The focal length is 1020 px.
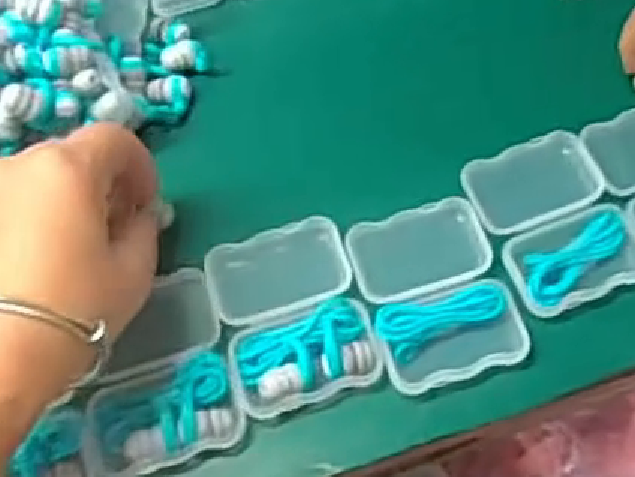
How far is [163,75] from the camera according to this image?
0.48 m

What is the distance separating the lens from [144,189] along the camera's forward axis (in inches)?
16.27

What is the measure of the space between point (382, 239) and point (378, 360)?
0.06m

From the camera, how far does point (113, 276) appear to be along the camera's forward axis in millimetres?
353

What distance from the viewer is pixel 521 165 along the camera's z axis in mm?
434

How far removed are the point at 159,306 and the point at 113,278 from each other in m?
0.06

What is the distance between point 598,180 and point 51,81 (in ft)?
0.77

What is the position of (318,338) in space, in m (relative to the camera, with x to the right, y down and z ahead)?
(0.001, 0.038, 0.394)

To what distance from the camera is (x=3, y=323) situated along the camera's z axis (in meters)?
0.33

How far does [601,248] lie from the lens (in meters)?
0.41

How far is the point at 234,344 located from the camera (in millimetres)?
402

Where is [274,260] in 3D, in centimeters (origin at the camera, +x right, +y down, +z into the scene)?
(-1.7, 0.9, 42.3)

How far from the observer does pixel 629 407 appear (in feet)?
3.20

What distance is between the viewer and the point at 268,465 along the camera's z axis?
1.274 ft

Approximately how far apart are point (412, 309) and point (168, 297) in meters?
0.10

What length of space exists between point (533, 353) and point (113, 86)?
0.689 ft

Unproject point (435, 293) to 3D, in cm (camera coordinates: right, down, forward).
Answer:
(4.7, 2.2, 40.7)

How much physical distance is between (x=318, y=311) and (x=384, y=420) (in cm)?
4.9
